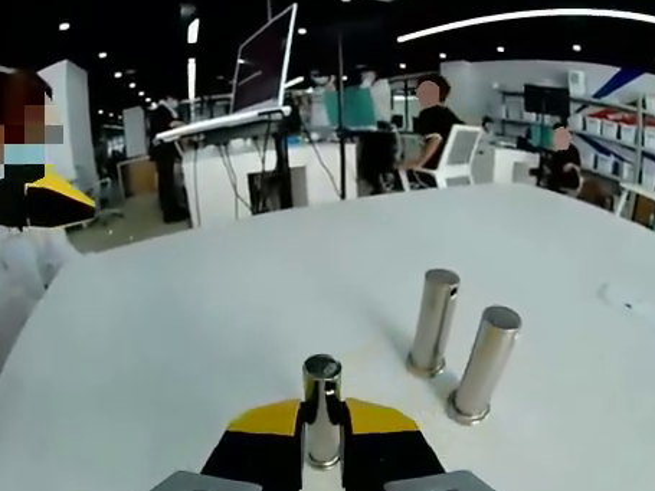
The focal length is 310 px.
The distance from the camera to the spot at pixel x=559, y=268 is 29.1 centimeters.
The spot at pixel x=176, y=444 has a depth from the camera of 11.9 centimeters.
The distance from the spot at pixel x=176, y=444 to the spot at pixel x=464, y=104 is 610.6 centimeters.
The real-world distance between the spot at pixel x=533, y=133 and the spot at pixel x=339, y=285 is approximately 377.8 centimeters.
